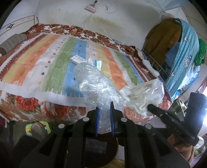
Prompt: How far back from the lens is the small white box seen at [77, 59]? Answer in a sentence.
Response: Its depth is about 48.6 cm.

Prompt: Find the distance between the rack seen at [156, 61] and the camera. Answer in a sentence.
Response: It's 108.5 cm away.

Prompt: How far does the rack seen at [156, 61] sit from the blue-white wrapper seen at [97, 64]? Tell me briefly.
Response: Best guess: 112.2 cm.

Prompt: Depth comparison between point [57, 79] and the blue-white wrapper seen at [97, 64]: which is farther? Tell me briefly.
Response: the blue-white wrapper seen at [97, 64]

Prompt: How far back from the lens is the striped multicolour sheet seen at [52, 67]? Answer in a sentence.
Response: I'd estimate 37.0 cm.

Prompt: Straight-line distance, the small white box seen at [77, 59] to point [127, 61]? Answer in a sentence.
Response: It comes to 63.3 cm.

Prompt: For the log: distance between point [111, 148] and the striped multicolour sheet seen at [52, 67]? Tell me briefly.
Response: ~54.6 cm

Prompt: What's farther from the viewpoint: point [108, 25] or point [135, 108]? Answer in a sentence.
Response: It's point [108, 25].

